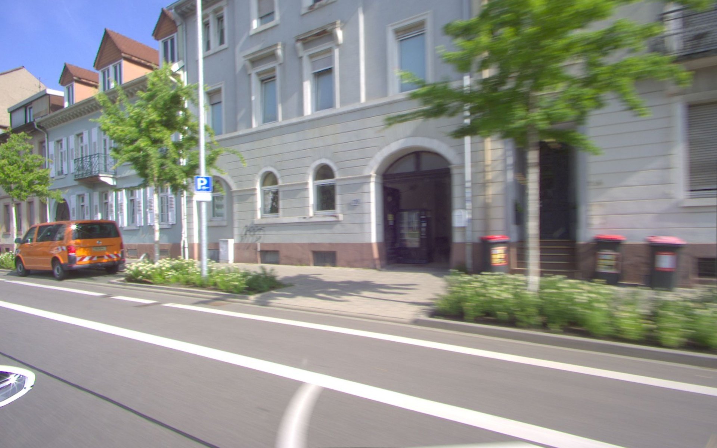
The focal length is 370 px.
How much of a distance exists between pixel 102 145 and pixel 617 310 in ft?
81.8

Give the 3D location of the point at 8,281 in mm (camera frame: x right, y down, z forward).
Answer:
(-12735, 1764, 13316)

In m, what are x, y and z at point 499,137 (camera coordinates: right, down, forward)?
(2.39, -1.52, 6.25)

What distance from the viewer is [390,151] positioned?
37.8 ft

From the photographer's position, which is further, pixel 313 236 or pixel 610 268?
pixel 313 236

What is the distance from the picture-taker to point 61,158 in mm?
23940

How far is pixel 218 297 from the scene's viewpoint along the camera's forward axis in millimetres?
8764

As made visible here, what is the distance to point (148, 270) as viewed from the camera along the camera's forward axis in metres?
10.4

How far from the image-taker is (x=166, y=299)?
9.00 meters

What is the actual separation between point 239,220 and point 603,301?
515 inches

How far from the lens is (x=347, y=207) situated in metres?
12.4

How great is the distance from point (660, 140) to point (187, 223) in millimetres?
17071

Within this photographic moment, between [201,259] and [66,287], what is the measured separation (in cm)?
551

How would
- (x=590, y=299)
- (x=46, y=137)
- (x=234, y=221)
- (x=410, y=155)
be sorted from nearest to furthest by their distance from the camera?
(x=590, y=299) < (x=410, y=155) < (x=234, y=221) < (x=46, y=137)

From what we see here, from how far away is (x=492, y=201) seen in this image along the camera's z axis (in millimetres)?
9981

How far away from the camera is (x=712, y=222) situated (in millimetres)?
7719

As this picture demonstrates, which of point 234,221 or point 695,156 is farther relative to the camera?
point 234,221

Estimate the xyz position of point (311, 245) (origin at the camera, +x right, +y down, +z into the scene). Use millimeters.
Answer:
(-1710, 508, 13137)

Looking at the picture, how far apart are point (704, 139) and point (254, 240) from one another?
1363cm

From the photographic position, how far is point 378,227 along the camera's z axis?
12.2 m

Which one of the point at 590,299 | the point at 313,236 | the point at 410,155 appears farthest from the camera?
the point at 313,236

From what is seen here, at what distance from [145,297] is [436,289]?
24.0 feet
